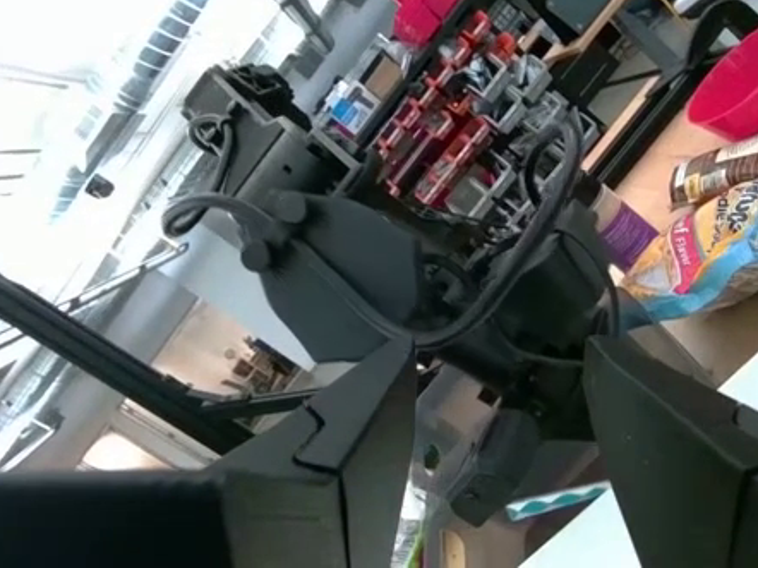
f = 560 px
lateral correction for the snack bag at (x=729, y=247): Right
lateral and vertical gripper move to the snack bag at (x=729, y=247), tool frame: Right 144 millimetres / down 42 millimetres
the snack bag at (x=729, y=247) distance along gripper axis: 189 millimetres
